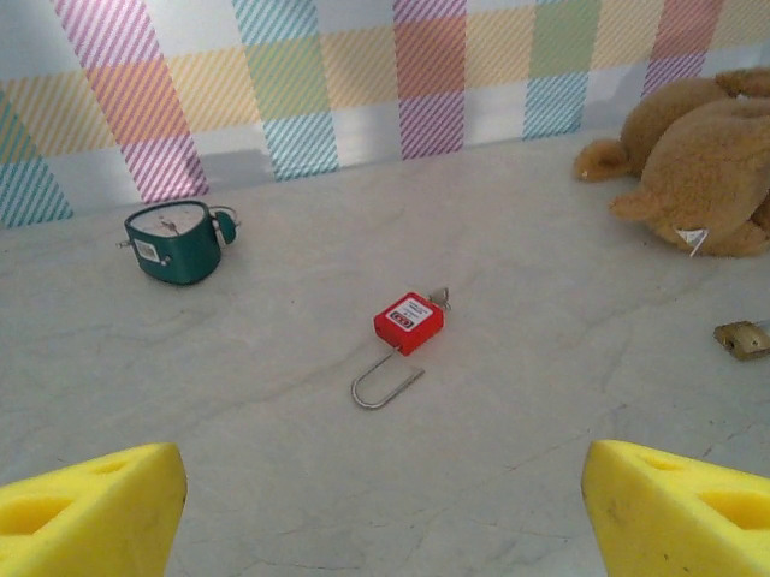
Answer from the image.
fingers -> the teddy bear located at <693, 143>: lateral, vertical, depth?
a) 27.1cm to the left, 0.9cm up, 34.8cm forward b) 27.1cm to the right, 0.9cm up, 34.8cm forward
b

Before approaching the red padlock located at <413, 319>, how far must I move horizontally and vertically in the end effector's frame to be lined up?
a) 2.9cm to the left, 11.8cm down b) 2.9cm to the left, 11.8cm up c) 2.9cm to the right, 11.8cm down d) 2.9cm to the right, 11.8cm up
c

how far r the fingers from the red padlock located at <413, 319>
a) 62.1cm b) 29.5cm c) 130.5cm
b

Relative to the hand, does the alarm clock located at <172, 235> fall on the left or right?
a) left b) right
a

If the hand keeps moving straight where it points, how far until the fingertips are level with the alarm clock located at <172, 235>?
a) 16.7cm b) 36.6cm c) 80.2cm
b

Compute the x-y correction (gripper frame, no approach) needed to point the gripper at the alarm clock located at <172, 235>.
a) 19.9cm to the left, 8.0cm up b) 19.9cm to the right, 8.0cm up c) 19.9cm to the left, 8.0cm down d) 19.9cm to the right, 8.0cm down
c

